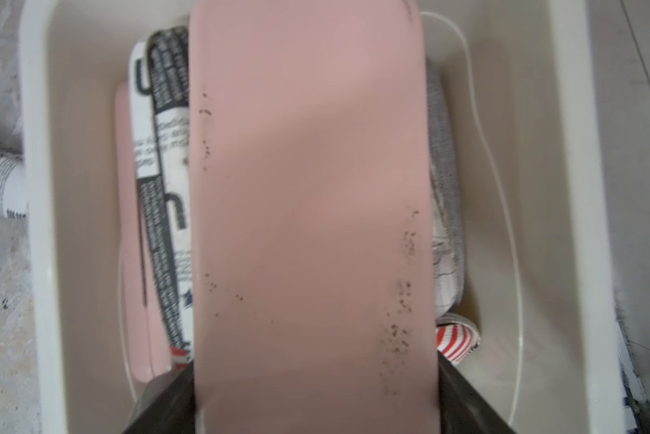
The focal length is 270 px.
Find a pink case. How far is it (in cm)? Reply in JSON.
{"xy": [308, 184], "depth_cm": 8.4}
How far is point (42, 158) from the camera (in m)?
0.116
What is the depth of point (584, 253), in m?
0.101
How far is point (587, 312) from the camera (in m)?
0.102
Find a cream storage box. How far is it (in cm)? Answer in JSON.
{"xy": [40, 243], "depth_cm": 11.6}
